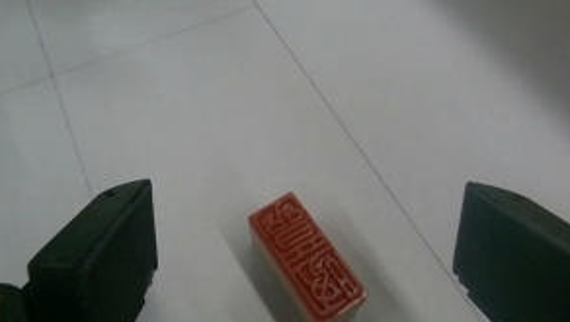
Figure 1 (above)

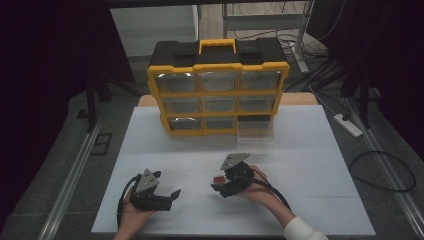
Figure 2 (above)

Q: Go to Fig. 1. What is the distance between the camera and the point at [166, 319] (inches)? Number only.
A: 4.9
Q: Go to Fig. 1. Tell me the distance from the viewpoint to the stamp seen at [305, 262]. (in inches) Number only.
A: 4.3
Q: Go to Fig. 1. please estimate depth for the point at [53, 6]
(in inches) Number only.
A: 7.6
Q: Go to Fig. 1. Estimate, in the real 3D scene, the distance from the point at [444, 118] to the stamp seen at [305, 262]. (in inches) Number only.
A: 3.5
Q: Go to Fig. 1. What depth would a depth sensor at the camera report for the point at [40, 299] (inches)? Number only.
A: 2.5
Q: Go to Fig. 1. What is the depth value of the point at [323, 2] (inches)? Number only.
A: 7.8
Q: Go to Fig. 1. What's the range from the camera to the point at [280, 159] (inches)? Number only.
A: 6.1
